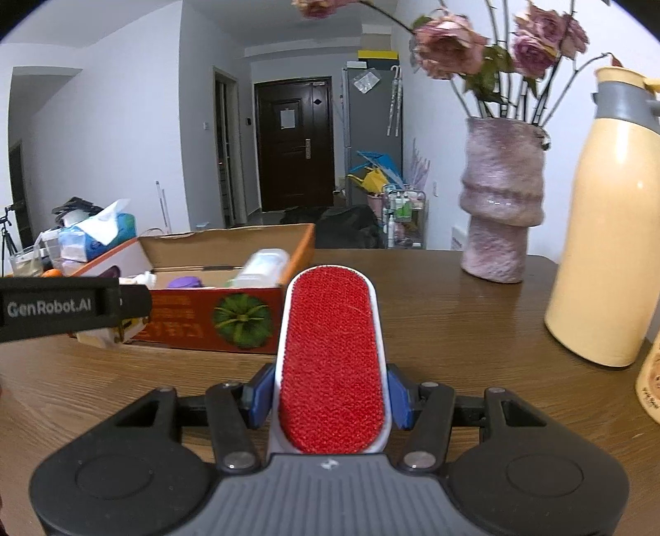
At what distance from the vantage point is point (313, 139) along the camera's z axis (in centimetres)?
418.2

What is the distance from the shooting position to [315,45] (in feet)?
10.878

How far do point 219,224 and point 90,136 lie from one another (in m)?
1.907

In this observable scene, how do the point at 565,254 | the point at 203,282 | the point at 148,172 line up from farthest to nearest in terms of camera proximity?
the point at 148,172 > the point at 203,282 > the point at 565,254

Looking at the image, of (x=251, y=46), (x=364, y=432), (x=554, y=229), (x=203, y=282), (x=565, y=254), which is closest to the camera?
(x=364, y=432)

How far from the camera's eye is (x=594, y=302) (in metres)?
0.223

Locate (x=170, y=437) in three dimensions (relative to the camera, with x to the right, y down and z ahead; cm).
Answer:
(-3.9, 3.4, 6.2)

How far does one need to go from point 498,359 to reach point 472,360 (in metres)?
0.028

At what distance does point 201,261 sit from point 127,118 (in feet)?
9.460

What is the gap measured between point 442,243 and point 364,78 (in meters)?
1.936

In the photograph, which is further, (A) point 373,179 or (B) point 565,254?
(A) point 373,179

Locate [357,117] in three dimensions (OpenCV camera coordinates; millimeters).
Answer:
(251, -1705, 2539)

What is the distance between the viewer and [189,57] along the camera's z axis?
80.12 inches

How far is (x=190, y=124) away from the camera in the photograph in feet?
7.789

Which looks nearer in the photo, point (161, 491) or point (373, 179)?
point (161, 491)

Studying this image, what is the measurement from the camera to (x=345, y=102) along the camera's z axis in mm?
2474

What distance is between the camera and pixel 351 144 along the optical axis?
2.662 meters

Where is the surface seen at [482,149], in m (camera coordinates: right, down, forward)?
(0.208, -0.205, 0.351)

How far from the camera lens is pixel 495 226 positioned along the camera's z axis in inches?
15.32

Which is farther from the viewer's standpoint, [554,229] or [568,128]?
[554,229]

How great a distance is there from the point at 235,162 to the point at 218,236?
3.748 metres

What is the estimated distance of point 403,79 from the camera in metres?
2.241

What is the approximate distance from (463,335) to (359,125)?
2821 mm
